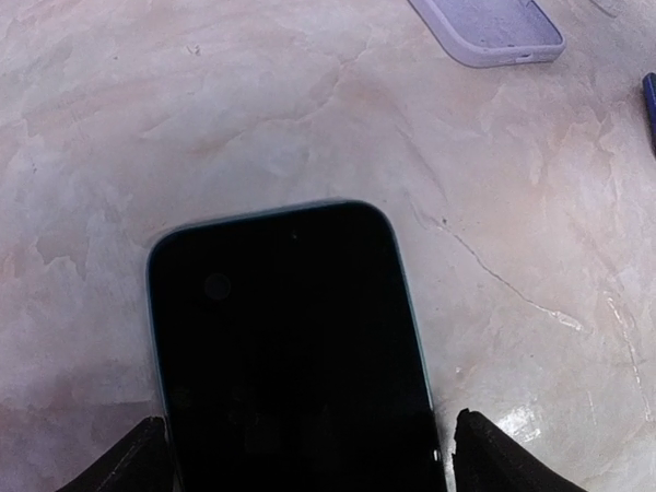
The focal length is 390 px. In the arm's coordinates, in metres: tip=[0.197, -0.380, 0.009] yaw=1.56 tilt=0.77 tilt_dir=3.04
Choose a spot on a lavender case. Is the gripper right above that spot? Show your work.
Lavender case: pixel (489, 25)
Spot straight below the gripper: (311, 437)
Offset right in the image ≈ 0.093 m
Offset up in the image ≈ 0.169 m
Image right, in the arm's axes = (cos(yaw), sin(yaw)) = (cos(1.56), sin(1.56)) = (0.011, 1.000)
Image up, in the arm's axes = (-sin(yaw), cos(yaw)) = (-1.000, 0.011)
Move = offset right × image right + offset up × image up = 0.093 × (0.011, 1.000) + 0.169 × (-1.000, 0.011) = (-0.168, 0.095) m
Goal = tip + move = (0.197, -0.380) + (-0.168, 0.095) = (0.029, -0.285) m
Length of the move = √((-0.168)² + 0.095²) = 0.193 m
Lined up (within 0.02 m)? 0.193 ≥ 0.02, so no
